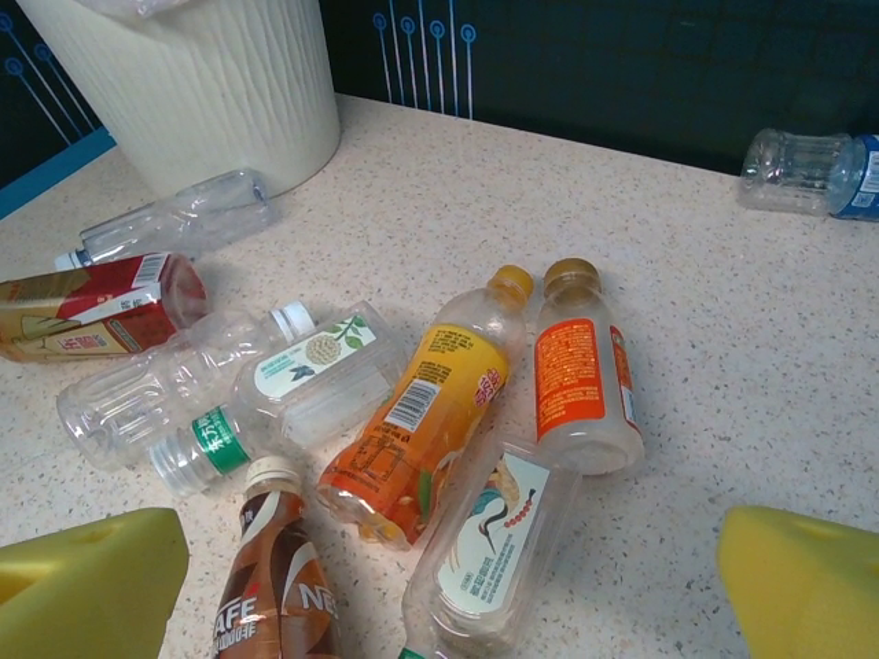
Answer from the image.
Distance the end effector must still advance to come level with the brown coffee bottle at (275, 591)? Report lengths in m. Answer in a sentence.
Along the tool axis, the brown coffee bottle at (275, 591) sits beyond the tool tip by 0.103 meters.
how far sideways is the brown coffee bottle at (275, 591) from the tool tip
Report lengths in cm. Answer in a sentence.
The left/right displacement of the brown coffee bottle at (275, 591) relative to the tool tip is 8.0 centimeters to the left.
